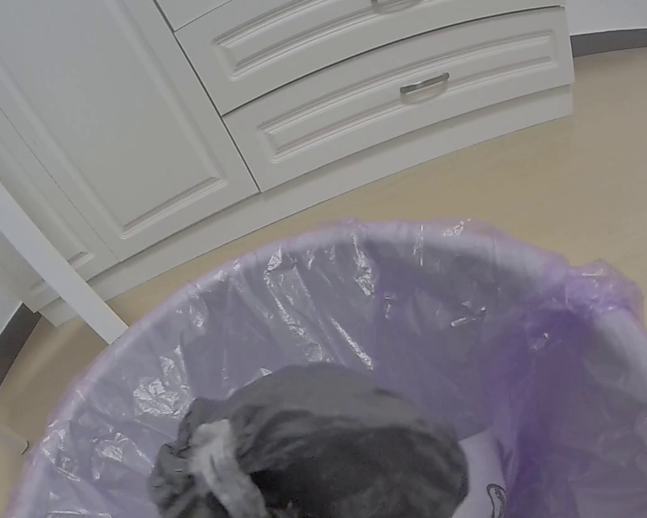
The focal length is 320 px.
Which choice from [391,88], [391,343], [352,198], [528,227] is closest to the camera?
[391,343]

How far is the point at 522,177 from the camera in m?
0.570

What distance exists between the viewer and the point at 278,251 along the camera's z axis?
0.155 m

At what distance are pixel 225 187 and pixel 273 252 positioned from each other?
582 mm

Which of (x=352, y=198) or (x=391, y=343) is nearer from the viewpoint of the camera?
(x=391, y=343)

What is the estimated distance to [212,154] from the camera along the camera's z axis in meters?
0.641

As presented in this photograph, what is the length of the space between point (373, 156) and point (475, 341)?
2.139ft

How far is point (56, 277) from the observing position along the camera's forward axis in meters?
0.216

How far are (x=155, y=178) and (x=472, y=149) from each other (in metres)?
0.698

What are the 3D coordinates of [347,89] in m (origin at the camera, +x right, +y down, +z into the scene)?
(0.053, -0.331, 0.620)

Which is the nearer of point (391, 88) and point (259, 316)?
point (259, 316)

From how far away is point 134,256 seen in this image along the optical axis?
737 millimetres

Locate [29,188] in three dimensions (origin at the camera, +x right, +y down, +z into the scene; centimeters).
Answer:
(-66.4, -19.3, 56.8)

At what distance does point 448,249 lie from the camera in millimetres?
119

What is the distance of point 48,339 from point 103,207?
20.25 inches

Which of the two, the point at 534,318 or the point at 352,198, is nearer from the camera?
the point at 534,318

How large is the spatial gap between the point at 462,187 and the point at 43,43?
85.3cm

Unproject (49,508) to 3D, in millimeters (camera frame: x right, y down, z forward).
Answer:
(-113, 103, 81)

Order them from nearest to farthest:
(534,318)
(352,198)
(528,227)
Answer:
(534,318) → (528,227) → (352,198)

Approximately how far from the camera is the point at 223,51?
1.759ft

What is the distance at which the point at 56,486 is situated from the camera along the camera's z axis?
0.089 metres

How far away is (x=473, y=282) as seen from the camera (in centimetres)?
11.2

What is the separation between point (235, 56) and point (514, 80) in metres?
0.577
